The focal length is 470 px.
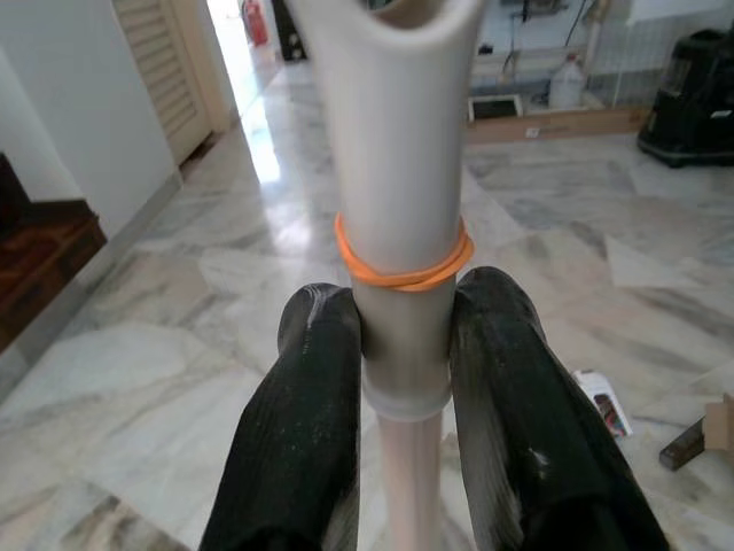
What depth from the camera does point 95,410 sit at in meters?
1.090

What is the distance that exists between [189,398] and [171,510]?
260 millimetres

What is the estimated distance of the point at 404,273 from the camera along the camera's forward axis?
0.076 metres

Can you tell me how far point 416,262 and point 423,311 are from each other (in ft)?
0.040

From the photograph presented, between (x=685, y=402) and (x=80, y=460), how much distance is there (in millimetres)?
1220

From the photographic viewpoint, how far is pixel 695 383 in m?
0.911

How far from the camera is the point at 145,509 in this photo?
88.3cm

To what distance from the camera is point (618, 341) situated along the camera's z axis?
1.021 m

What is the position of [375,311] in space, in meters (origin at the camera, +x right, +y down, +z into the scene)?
(0.001, 0.006, 0.085)

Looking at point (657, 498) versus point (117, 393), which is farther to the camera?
point (117, 393)

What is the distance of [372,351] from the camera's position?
0.094 m

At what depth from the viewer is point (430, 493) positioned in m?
0.139

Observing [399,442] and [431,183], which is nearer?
[431,183]

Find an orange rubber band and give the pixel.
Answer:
(401,279)

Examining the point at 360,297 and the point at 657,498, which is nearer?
the point at 360,297

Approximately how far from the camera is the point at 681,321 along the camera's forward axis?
1.040 m

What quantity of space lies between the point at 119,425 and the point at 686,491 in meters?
1.118

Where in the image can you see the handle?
[401,148]

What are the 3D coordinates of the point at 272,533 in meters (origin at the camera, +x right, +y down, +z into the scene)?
(-0.017, 0.045, 0.083)
